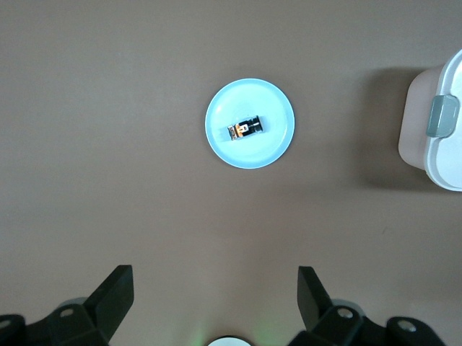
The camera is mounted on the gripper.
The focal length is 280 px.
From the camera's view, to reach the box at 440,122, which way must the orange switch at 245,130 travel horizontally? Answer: right
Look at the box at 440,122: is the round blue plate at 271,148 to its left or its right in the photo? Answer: left
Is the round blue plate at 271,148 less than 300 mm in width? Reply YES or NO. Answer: YES
